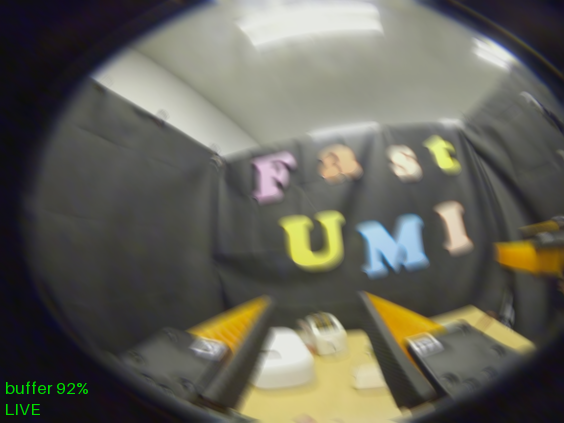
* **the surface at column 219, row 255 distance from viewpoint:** 1.32 meters.
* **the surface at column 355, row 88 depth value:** 2.17 meters.
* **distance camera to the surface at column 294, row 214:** 1.22 meters.
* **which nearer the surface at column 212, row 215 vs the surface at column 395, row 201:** The surface at column 395, row 201.
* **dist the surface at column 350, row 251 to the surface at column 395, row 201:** 0.43 meters.
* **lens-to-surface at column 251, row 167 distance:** 1.48 meters.
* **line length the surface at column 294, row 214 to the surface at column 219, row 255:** 0.67 meters.
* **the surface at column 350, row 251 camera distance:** 1.02 meters.
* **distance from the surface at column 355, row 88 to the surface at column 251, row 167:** 2.32 meters.
